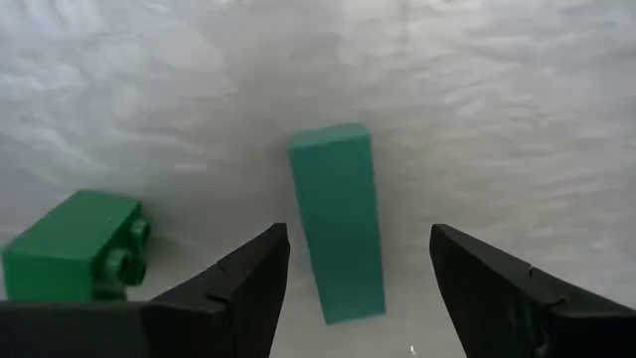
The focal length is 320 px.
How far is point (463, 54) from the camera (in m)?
0.111
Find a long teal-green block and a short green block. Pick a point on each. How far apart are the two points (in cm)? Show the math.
Long teal-green block: at (338, 213), depth ≈ 11.1 cm
Short green block: at (75, 244), depth ≈ 8.8 cm
Gap in the image plane ≈ 7.4 cm
Depth gap = 11.1 - 8.8 = 2.3 cm
Total distance = sqrt(gap in the image plane^2 + depth gap^2) = sqrt(7.4^2 + 2.3^2) = 7.7 cm
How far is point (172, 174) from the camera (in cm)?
11.5
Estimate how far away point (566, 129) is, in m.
0.129
